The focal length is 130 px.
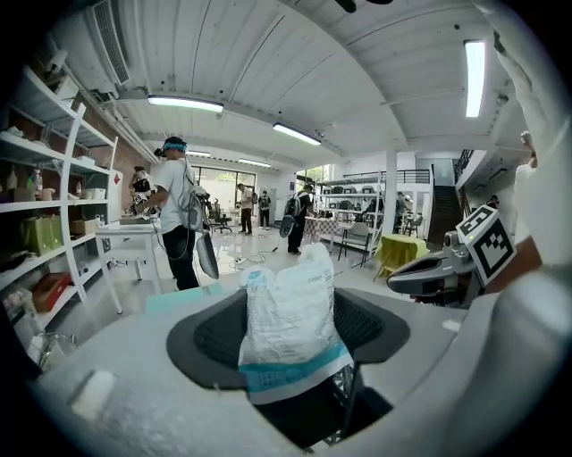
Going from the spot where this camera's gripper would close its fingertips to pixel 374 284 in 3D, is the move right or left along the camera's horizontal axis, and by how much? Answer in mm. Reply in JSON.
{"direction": "right", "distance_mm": 1269}

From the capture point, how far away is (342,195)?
3.408 m

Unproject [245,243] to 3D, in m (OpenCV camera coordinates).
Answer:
(-1.116, 0.479, 3.429)

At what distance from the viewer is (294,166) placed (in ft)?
16.551

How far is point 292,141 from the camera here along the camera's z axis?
138.89 inches

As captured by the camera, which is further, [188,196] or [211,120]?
[211,120]

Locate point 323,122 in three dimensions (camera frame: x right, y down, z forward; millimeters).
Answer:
(785, -2237, 2477)

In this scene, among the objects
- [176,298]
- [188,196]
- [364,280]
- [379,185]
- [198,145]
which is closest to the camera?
[176,298]

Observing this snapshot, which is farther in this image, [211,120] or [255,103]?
[211,120]

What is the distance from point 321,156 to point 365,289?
14.335 ft

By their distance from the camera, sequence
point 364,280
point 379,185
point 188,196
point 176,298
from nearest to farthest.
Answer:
point 176,298 → point 188,196 → point 364,280 → point 379,185

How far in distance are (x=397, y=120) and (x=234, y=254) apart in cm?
397.6

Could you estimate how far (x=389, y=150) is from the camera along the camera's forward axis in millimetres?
2660

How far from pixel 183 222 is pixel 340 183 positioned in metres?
3.982

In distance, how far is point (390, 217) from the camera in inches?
111.62

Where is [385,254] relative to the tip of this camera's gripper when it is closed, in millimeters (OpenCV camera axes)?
(1399, 378, 1565)

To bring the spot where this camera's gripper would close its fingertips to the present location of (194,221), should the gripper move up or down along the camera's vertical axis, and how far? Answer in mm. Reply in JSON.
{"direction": "up", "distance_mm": 78}

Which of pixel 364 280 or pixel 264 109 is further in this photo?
pixel 264 109

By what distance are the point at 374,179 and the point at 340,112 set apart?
1713 mm

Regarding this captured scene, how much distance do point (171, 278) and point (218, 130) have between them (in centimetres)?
357.6

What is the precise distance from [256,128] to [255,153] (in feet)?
4.284

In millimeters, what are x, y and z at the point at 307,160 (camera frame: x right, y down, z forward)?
(778, -2533, 4931)

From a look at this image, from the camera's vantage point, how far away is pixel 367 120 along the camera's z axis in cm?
206.7

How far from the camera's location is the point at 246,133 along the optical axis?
3.148m

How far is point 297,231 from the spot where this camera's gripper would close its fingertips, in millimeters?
2681

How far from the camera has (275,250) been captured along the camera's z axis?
3047 mm

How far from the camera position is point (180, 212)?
870 millimetres
